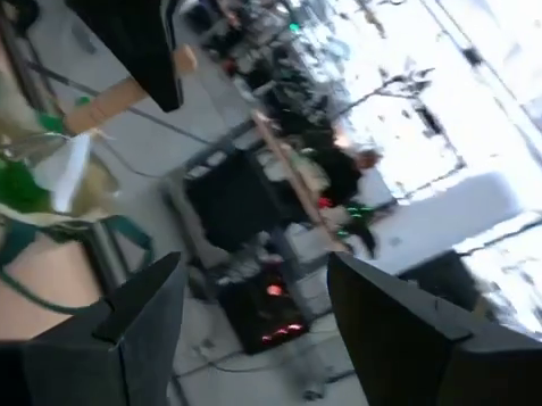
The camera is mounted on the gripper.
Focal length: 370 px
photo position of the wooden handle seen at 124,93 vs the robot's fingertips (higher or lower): Higher
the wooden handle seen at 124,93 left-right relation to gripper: Left
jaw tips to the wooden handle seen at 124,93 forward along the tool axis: 14.2 centimetres
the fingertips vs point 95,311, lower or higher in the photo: Higher
